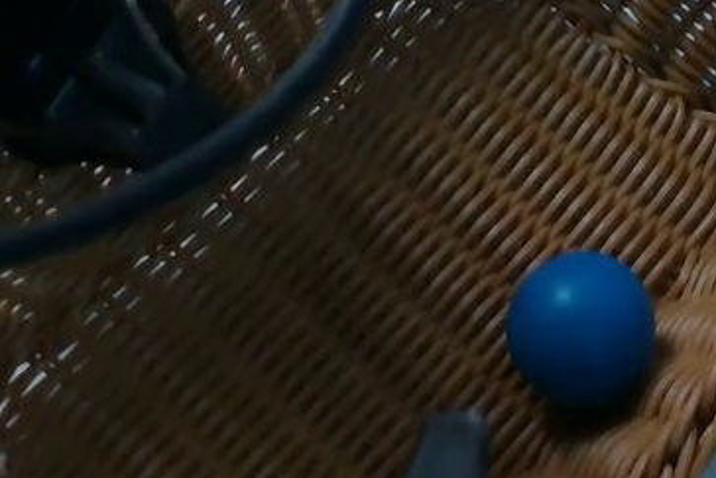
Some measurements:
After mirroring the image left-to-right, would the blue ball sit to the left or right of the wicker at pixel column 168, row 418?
Left.

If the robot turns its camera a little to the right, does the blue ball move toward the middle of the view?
Yes.

